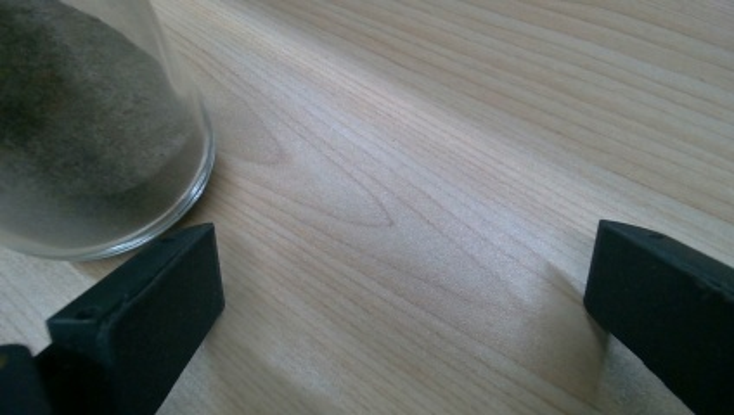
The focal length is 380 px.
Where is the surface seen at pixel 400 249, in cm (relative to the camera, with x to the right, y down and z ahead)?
(1.1, 1.3, 11.5)

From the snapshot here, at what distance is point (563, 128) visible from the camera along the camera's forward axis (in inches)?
5.37

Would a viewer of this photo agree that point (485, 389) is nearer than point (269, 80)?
Yes

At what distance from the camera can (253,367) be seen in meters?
0.101

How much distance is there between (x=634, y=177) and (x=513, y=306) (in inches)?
2.58

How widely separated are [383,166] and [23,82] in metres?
0.092

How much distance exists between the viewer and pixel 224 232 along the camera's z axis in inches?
4.69

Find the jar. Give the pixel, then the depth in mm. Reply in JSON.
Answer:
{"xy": [96, 147], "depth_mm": 83}

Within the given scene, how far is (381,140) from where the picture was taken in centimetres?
13.4

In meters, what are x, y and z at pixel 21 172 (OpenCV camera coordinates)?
(-0.071, -0.007, 0.077)

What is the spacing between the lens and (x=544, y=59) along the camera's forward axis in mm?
153

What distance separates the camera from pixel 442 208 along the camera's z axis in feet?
0.399

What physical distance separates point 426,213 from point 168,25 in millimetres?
140

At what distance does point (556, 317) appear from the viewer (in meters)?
0.106

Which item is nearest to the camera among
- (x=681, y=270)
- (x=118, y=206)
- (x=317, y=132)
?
(x=681, y=270)

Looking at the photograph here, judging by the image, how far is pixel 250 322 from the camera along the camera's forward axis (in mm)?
106
